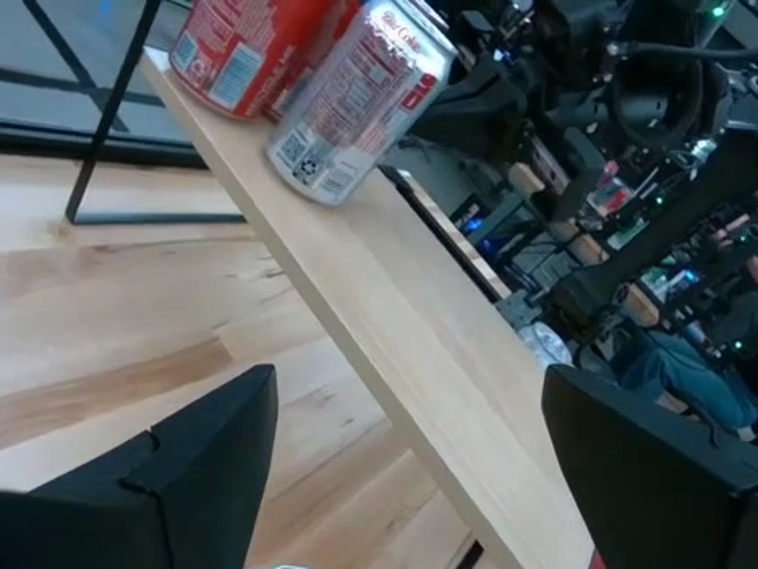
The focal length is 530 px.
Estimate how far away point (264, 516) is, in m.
0.350
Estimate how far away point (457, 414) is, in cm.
29.9
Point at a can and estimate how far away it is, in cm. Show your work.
Location: (381, 75)
Opposite edges: (319, 69), (400, 137)
Apparent span = √((400 - 319)² + (137 - 69)²) = 106 px
True span ≈ 5.8 cm
Depth = focal length · true span / apparent span = 530 · 5.8 / 106 = 29.0 cm
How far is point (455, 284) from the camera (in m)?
0.423
